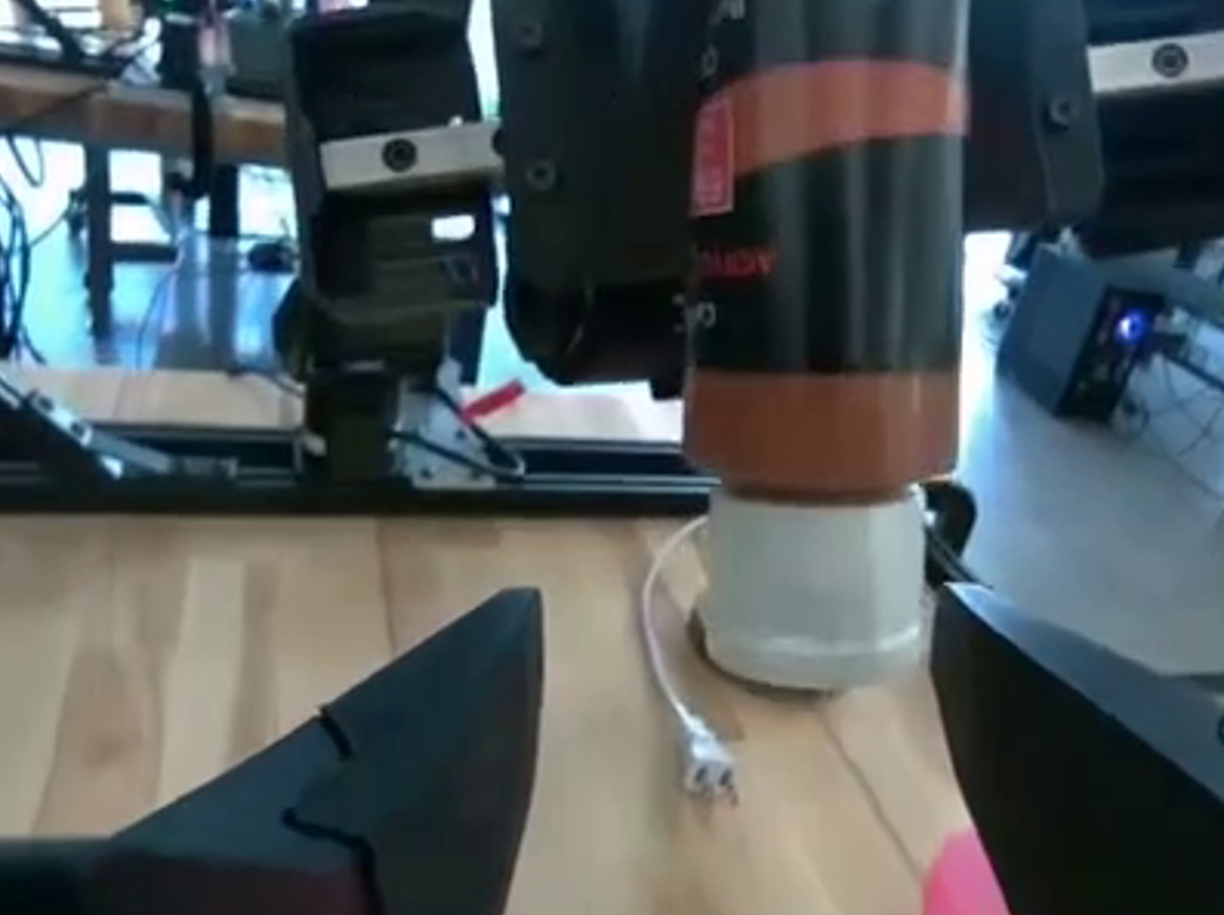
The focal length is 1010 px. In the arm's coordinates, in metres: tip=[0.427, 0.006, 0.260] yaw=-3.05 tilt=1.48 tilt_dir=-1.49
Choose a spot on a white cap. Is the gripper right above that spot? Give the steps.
White cap: at (812, 586)
Where the gripper would land: below the image
Offset right in the image ~ 0.007 m
Offset up in the image ~ 0.008 m
Image right, in the arm's axes = (cos(yaw), sin(yaw)) = (cos(-3.05), sin(-3.05)) = (-0.996, -0.091)
Image up, in the arm's axes = (-sin(yaw), cos(yaw)) = (0.091, -0.996)
Move = offset right * image right + offset up * image up = 0.007 * (-0.996, -0.091) + 0.008 * (0.091, -0.996) = (-0.006, -0.009) m
New position = tip + move = (0.427, 0.006) + (-0.006, -0.009) = (0.421, -0.003) m
Length of the move = sqrt((-0.006)**2 + (-0.009)**2) = 0.011 m
Lined up (within 0.02 m)? 0.011 < 0.02, so yes
